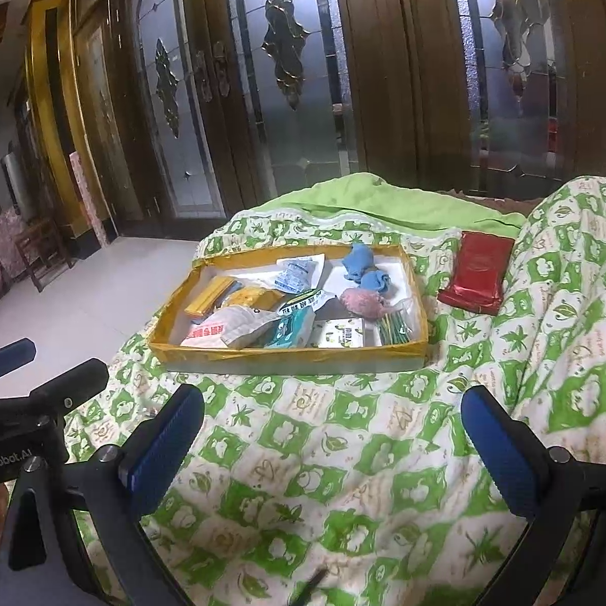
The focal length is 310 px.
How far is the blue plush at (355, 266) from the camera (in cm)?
40.8
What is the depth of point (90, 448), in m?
0.223
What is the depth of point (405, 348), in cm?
27.3
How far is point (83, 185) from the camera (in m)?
1.802
